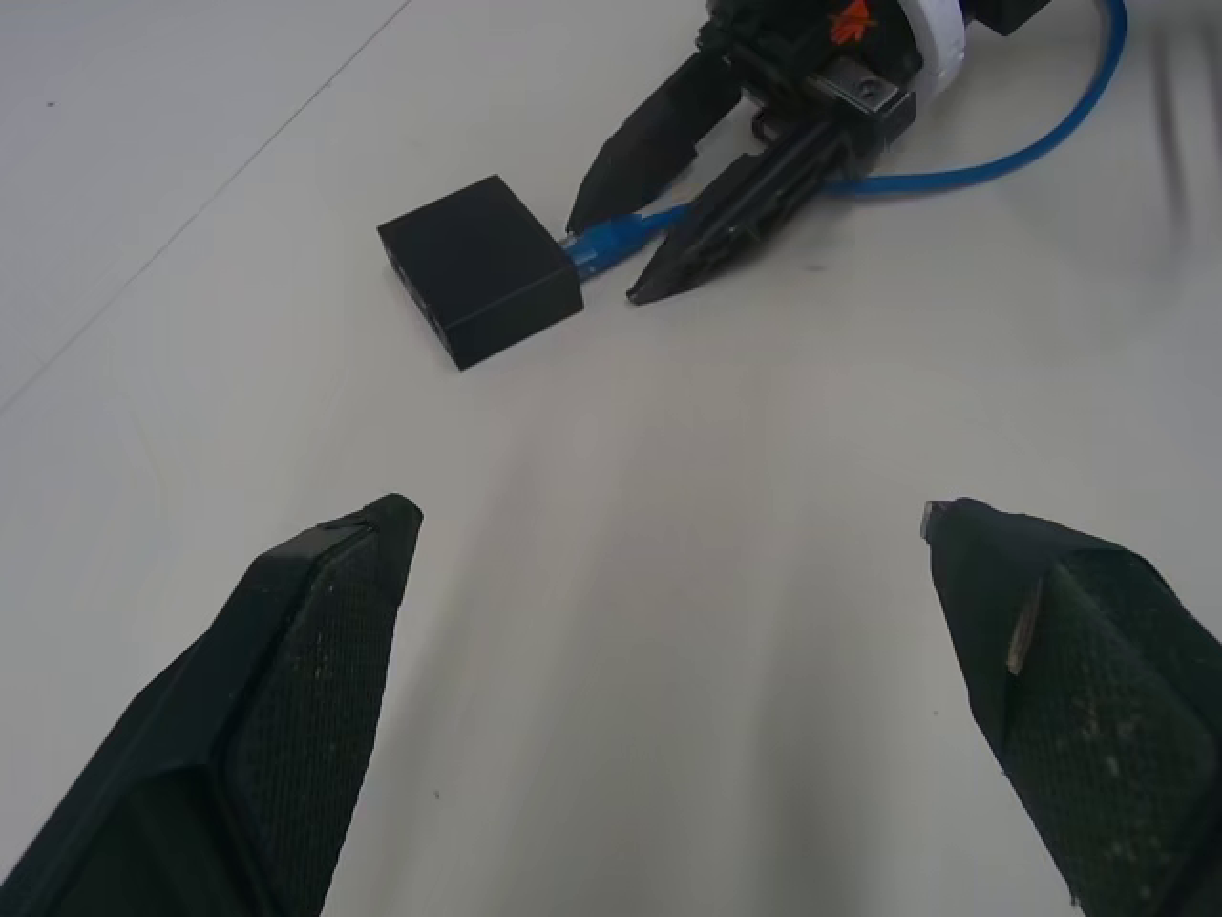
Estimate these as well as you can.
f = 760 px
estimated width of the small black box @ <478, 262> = 4 centimeters
